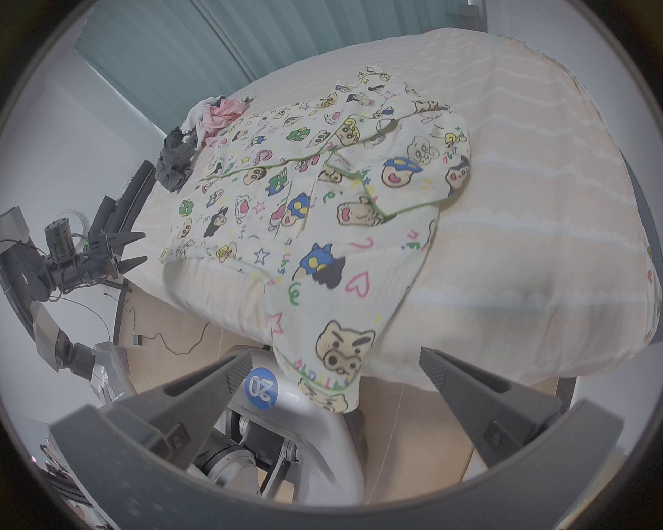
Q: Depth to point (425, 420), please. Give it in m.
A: Approximately 0.393 m.
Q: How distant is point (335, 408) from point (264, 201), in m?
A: That's roughly 0.281 m.
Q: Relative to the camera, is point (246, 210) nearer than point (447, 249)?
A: no
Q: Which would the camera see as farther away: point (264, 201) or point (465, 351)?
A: Point (264, 201).
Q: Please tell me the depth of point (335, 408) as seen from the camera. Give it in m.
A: It's roughly 0.137 m from the lens.
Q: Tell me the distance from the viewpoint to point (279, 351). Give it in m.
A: Around 0.153 m.
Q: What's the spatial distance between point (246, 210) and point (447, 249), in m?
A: Looks like 0.283 m.
